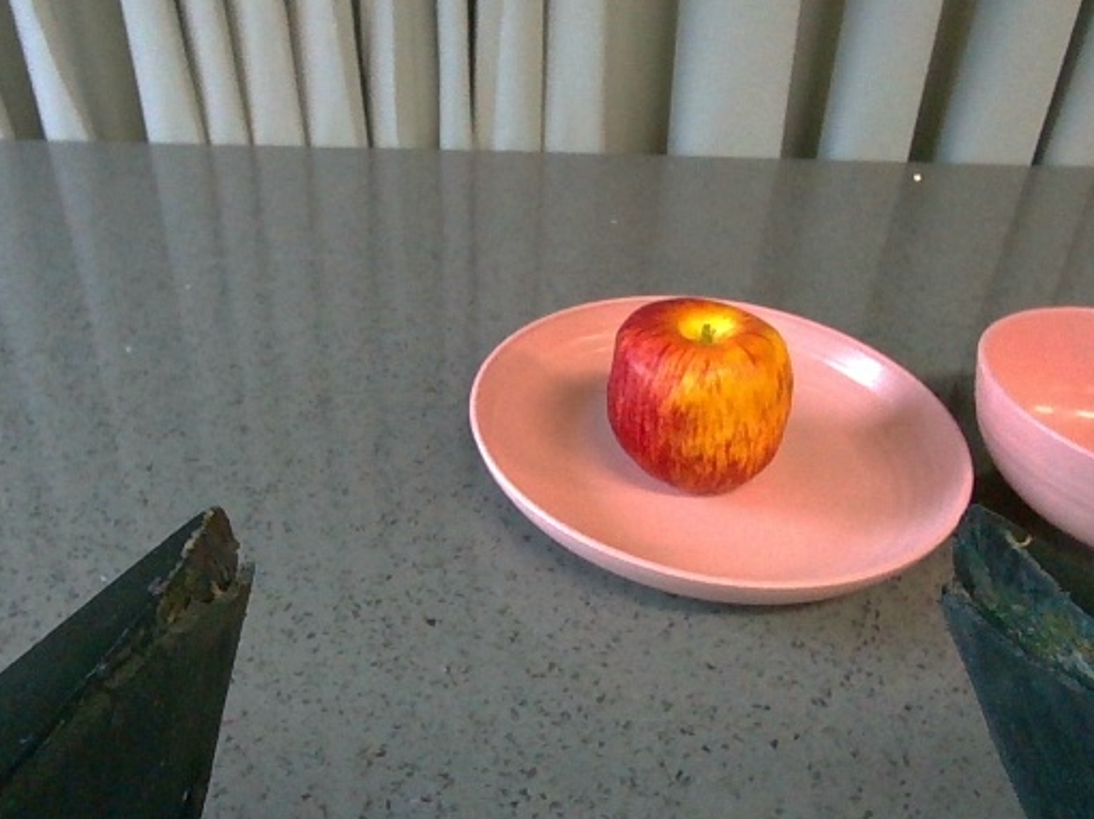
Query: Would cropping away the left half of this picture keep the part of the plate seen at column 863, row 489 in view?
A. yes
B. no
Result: A. yes
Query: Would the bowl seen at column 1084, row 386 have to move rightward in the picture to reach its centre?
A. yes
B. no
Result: B. no
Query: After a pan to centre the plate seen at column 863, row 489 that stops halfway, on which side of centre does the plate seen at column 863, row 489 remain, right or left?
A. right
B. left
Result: A. right
